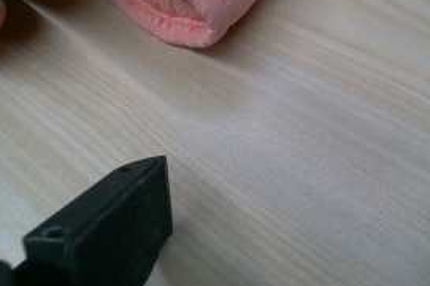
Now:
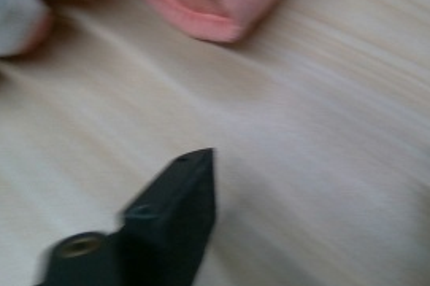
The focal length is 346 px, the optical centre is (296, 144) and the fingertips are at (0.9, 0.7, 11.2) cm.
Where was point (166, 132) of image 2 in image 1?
[134, 144]
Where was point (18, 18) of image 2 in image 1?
out of view
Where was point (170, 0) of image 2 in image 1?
[143, 3]
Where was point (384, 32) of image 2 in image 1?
[369, 37]
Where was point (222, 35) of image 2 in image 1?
[197, 40]
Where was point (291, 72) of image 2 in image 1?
[271, 78]
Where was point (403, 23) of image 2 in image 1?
[389, 27]
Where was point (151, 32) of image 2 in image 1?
[123, 37]
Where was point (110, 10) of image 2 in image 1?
[82, 13]
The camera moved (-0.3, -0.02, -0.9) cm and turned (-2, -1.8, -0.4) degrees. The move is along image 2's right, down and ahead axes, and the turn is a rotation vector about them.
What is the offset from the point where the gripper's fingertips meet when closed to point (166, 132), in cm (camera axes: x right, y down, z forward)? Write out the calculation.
In image 1: (134, 144)
Lens distortion: small
Corrected for the turn = (134, 144) rotated by (2, 1.8, 0.4) degrees = (147, 131)
Parallax in x = 147 - 166 = -19 px
Pixels from centre = 147 - 296 = -149 px
Depth = (focal length * move right - pixels from centre * move ahead) / parallax = (346 * (-0.3) - (-149) * (-0.9)) / (-19) = (-103.8 - 134.1) / (-19) = -237.9 / (-19) = 12.5 cm
Right of the camera = (x - centre x) * depth / focal length = (166 - 296) * 12.5 / 346 = -4.7 cm
Down from the camera = (y - centre y) * depth / focal length = (132 - 144) * 12.5 / 346 = -0.4 cm
Offset = (right, down, depth) - fingertips = (-4.7, -0.4, 12.5) - (0.9, 0.7, 11.2) = (-5.6, -1.1, 1.3) cm
Would the fingertips close on that exact spot? no
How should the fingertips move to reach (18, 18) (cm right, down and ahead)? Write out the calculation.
In image 1: out of view, so can't triangulate
Depth: about 12.2 cm
Right of the camera = (x - centre x) * depth / focal length = (18 - 296) * 12.2 / 346 = -9.8 cm
Down from the camera = (y - centre y) * depth / focal length = (18 - 144) * 12.2 / 346 = -4.4 cm
Offset = (right, down, depth) - fingertips = (-9.8, -4.4, 12.2) - (0.9, 0.7, 11.2) = (-10.7, -5.1, 1.0) cm
Would the fingertips close on that exact spot? no
